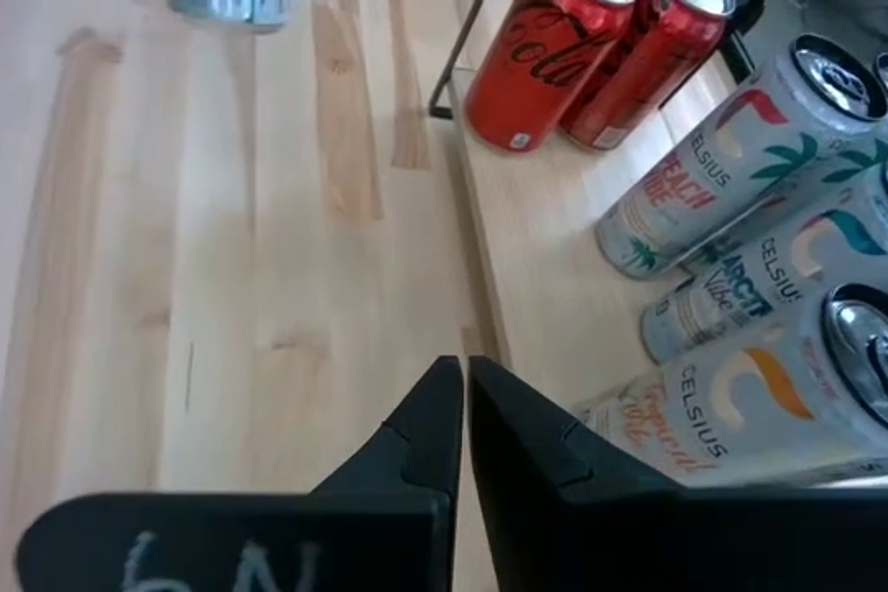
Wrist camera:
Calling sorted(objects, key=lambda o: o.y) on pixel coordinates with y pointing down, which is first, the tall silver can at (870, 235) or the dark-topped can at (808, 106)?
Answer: The dark-topped can.
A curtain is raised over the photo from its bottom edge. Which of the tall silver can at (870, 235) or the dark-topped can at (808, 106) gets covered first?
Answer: The tall silver can.
